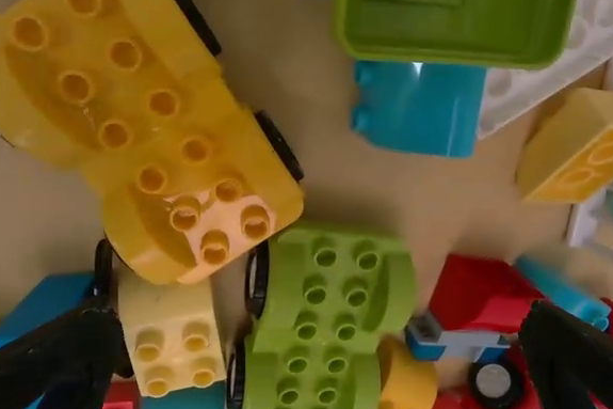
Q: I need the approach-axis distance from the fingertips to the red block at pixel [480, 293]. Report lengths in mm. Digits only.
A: 60
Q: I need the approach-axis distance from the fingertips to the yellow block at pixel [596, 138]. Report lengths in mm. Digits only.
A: 67
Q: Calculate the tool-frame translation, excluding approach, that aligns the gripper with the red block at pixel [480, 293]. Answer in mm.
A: right by 66 / down by 46
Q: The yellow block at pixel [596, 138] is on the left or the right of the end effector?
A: right
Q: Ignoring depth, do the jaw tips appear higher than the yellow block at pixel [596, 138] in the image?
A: no
